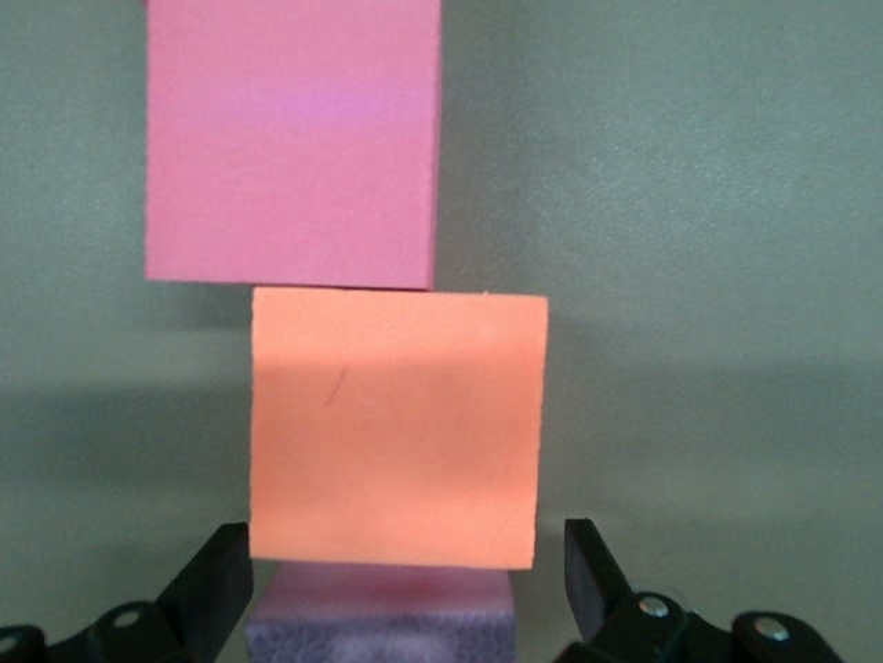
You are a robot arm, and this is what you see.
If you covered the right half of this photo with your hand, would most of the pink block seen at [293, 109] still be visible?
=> yes
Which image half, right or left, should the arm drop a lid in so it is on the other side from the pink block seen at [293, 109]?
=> right
